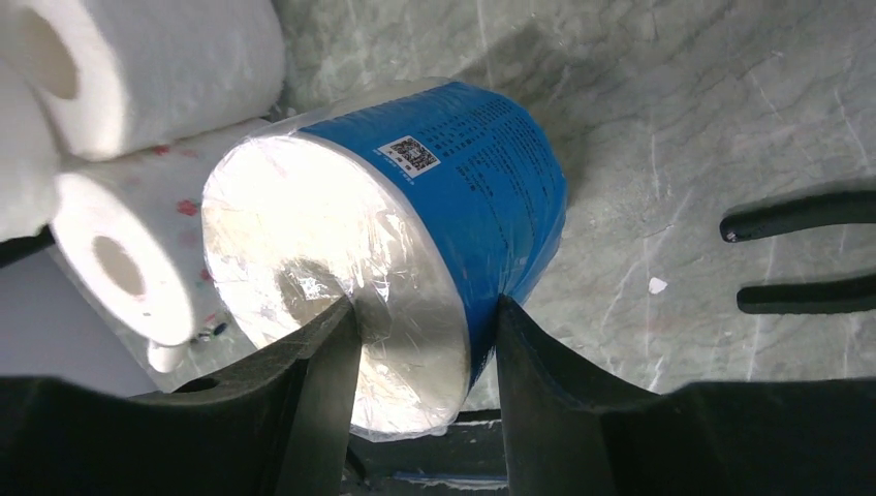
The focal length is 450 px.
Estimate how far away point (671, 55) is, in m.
0.187
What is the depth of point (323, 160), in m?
0.117
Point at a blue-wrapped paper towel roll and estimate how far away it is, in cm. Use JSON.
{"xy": [387, 200], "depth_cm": 11.3}
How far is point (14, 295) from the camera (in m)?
0.584
